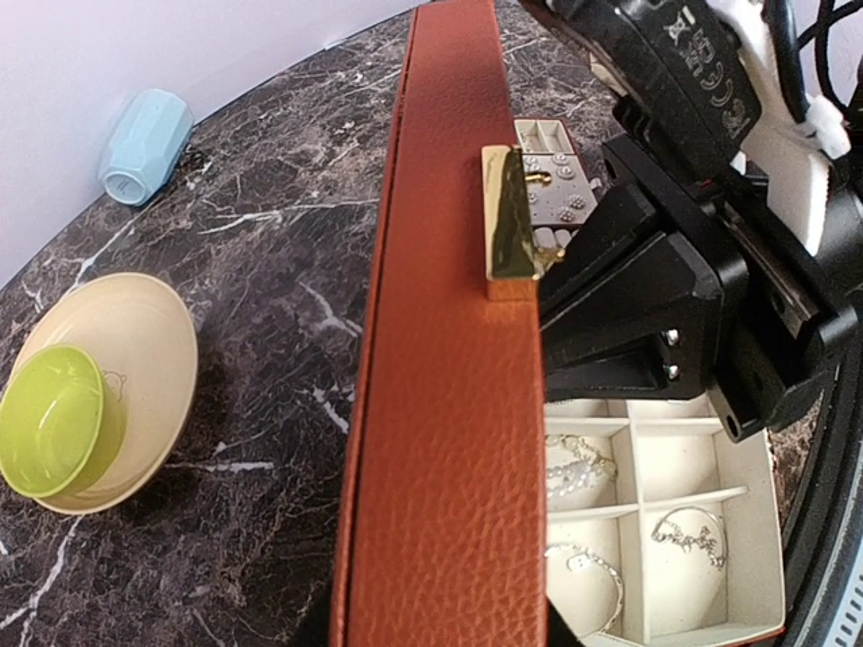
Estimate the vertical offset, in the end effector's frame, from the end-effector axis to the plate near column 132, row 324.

down 0.045 meters

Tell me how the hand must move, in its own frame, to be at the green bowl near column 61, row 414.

left 0.281 meters, down 0.089 meters, forward 0.162 meters

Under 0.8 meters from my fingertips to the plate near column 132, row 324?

yes

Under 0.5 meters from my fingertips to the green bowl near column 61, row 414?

yes

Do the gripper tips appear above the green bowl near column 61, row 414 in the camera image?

no

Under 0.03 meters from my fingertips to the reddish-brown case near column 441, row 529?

no

